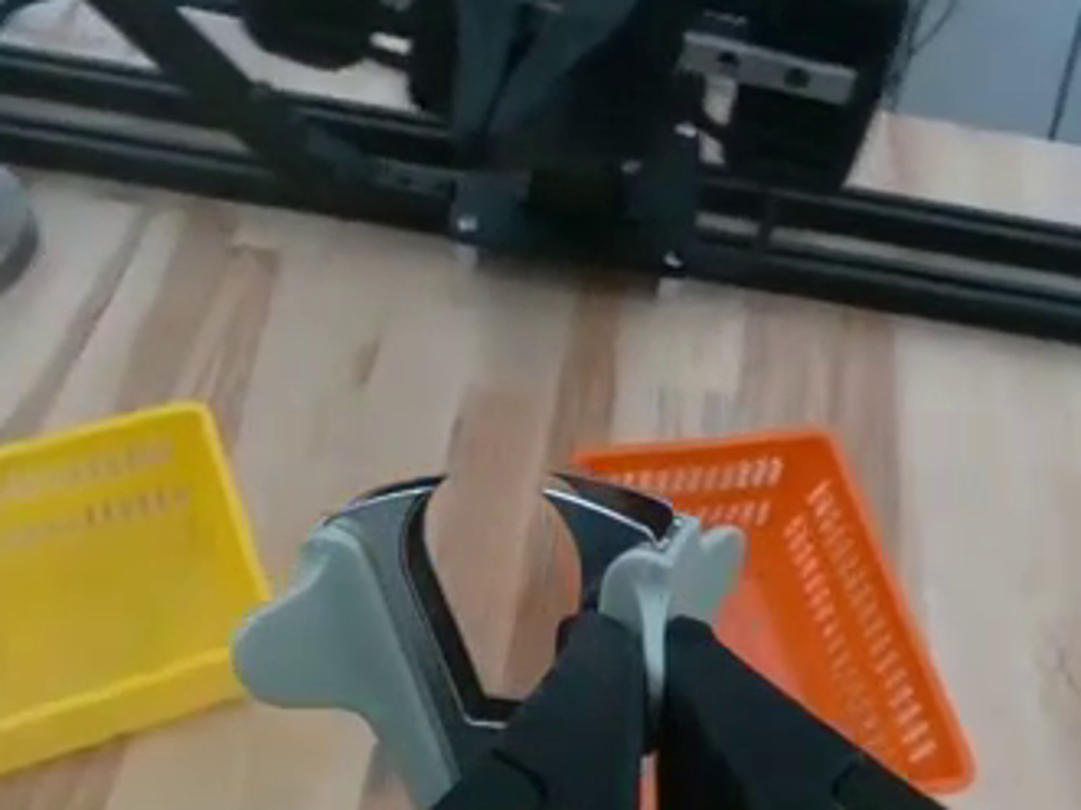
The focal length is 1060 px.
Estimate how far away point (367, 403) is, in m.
0.49
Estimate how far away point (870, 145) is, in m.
0.64
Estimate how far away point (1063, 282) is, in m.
0.58
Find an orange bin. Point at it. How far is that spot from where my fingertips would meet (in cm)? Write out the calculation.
Where the fingertips would meet: pixel (645, 661), depth: about 10.9 cm
Orange bin: pixel (785, 596), depth: about 45.1 cm
Ahead = object depth - fingertip depth = 45.1 - 10.9 = 34.2 cm
Right of the fingertips: about 9.3 cm
Down from the fingertips: about 3.0 cm
Distance = sqrt(ahead^2 + right^2 + down^2) = sqrt(34.2^2 + 9.3^2 + 3.0^2) = 35.6 cm
